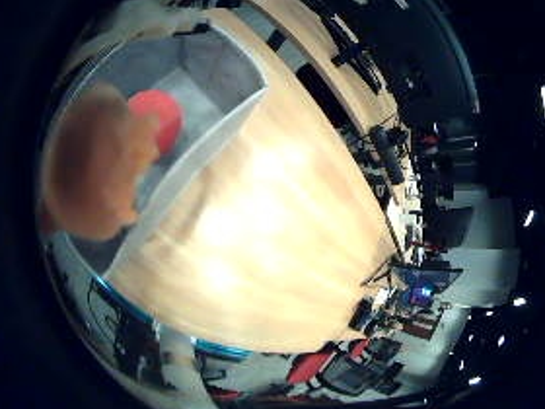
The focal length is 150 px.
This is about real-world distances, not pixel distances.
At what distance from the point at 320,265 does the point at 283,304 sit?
0.163 metres

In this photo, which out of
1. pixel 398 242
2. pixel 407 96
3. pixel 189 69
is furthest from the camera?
pixel 398 242

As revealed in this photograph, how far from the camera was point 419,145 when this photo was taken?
5.235ft

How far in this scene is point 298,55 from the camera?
3.782ft

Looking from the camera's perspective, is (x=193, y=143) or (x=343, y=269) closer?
(x=193, y=143)

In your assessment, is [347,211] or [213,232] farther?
[347,211]

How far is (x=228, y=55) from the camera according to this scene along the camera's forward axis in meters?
0.145

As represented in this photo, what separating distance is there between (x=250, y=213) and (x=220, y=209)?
64mm

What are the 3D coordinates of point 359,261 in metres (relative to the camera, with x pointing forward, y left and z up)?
(0.538, -0.351, -0.257)

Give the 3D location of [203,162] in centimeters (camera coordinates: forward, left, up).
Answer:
(24.6, 12.5, 7.0)

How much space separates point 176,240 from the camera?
0.894ft

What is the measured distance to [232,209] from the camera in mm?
317

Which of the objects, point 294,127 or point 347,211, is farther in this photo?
point 347,211

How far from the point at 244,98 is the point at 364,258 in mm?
713

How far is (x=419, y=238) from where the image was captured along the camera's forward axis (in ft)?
3.703

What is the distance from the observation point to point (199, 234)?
29.2 centimetres

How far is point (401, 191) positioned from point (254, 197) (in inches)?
31.24

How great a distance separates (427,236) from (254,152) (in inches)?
154.77

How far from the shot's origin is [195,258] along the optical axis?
291mm

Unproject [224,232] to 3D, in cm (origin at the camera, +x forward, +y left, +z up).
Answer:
(31.4, 10.2, -6.1)

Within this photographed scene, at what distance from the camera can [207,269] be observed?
30.2cm

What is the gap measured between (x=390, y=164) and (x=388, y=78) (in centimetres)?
33.7

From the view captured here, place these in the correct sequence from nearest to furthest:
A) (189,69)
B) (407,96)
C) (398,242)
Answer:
1. (189,69)
2. (407,96)
3. (398,242)
